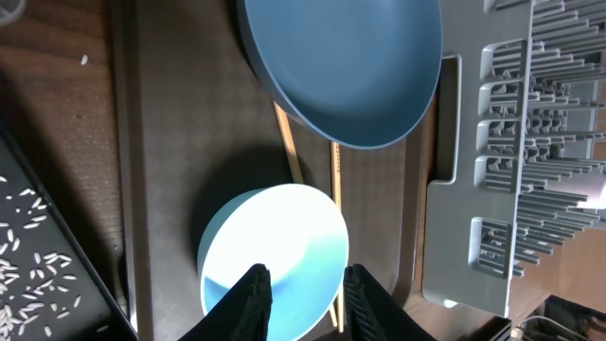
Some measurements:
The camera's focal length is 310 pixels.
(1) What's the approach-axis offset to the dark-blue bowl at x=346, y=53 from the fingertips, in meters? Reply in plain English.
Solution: Counting only the direction the gripper points, the dark-blue bowl at x=346, y=53 is ahead of the jaw tips by 0.234 meters.
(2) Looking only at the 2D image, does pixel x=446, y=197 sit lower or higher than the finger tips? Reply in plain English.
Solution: In the 2D image, pixel x=446, y=197 appears higher than the finger tips.
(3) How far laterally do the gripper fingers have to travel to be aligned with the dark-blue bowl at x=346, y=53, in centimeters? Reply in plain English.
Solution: The lateral offset of the dark-blue bowl at x=346, y=53 from the gripper fingertips is 3.8 centimeters right.
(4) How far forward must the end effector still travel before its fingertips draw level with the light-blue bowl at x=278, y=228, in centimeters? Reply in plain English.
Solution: The remaining forward travel before the fingers are even with the light-blue bowl at x=278, y=228 is 14.0 centimeters.
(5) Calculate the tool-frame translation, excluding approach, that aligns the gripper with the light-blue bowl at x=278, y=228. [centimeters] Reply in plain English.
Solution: To center the light-blue bowl at x=278, y=228 on the tool axis, the gripper moves 2.2 centimeters left and 8.5 centimeters down.
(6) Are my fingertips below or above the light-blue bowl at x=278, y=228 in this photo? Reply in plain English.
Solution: The fingertips appear below the light-blue bowl at x=278, y=228 in the photo.
